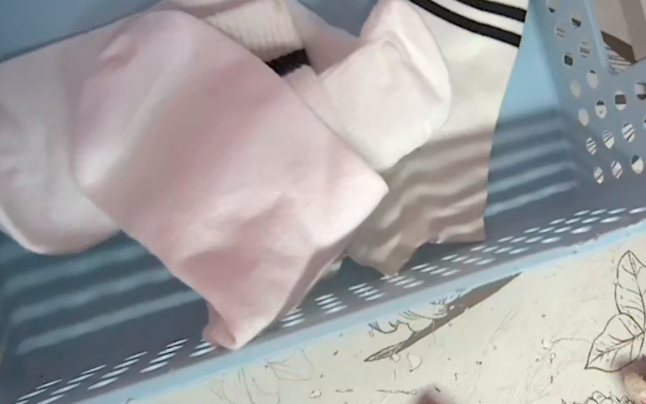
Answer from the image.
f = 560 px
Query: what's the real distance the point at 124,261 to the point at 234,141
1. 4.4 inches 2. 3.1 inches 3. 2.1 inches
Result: 2
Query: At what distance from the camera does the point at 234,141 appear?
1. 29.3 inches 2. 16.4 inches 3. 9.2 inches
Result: 3
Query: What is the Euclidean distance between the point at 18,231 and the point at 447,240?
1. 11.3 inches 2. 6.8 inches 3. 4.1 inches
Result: 2
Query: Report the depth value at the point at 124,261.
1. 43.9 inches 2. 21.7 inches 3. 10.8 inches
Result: 3
